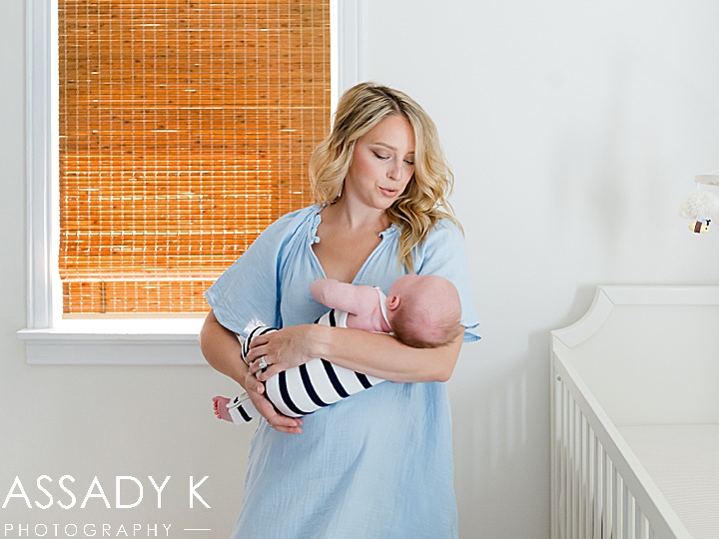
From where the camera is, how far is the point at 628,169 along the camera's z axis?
6.15 ft

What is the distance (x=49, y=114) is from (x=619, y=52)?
1610mm

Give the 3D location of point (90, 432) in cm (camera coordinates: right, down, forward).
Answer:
(-79, 48, 203)

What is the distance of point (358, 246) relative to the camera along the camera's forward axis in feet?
4.23

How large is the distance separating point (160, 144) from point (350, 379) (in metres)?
1.22

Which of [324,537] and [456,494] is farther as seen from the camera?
[456,494]

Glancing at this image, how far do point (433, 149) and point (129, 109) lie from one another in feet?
3.78

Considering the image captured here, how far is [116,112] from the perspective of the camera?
2.06 m

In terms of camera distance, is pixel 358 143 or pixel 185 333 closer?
pixel 358 143

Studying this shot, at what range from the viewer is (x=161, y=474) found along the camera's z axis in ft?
6.68

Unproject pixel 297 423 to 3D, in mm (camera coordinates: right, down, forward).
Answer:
(-109, 269, 1202)

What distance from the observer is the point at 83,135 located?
2059 millimetres

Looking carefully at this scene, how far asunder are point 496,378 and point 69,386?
124cm

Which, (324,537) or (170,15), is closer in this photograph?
(324,537)

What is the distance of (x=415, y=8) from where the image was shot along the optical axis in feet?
6.22

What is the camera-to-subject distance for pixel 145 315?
2.12 meters

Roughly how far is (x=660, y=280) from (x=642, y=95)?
0.51m

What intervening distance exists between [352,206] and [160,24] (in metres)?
1.10

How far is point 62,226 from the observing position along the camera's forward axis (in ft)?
6.81

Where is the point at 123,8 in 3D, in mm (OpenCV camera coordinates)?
(-697, -771, 2041)

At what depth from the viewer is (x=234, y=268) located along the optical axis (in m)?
1.35
